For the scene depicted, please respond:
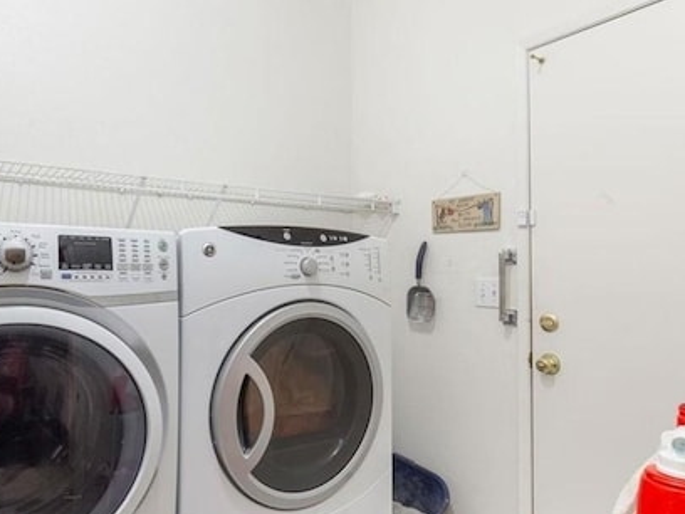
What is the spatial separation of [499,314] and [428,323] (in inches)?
12.2

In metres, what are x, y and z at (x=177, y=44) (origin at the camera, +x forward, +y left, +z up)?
(1.79, 0.65, 0.84)

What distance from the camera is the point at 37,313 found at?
2.88 ft

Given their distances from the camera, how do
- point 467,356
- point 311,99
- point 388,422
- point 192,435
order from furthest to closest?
point 311,99 > point 467,356 > point 388,422 > point 192,435

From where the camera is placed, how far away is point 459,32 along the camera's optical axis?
1.92 metres

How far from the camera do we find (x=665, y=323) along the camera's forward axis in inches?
56.0

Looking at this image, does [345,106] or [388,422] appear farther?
[345,106]

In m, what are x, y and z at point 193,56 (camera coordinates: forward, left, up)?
(1.84, 0.60, 0.81)

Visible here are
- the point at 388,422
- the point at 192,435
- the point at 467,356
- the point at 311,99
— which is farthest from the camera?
the point at 311,99

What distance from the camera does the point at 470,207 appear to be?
1843mm

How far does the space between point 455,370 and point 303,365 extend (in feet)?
2.48

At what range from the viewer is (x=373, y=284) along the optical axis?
1.47m

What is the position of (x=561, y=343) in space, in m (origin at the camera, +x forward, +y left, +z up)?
(1.61, -0.66, -0.27)

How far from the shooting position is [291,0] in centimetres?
217

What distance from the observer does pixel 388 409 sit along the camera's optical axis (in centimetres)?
149

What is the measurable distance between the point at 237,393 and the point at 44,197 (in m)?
0.99

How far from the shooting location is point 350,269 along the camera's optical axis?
1.41 metres

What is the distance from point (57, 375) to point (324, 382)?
2.37ft

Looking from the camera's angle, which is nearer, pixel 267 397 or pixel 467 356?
pixel 267 397

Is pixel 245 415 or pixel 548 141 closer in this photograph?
pixel 245 415

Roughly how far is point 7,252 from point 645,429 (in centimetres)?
165

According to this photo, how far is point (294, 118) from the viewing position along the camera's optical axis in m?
2.18

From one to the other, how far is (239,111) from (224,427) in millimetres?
1352
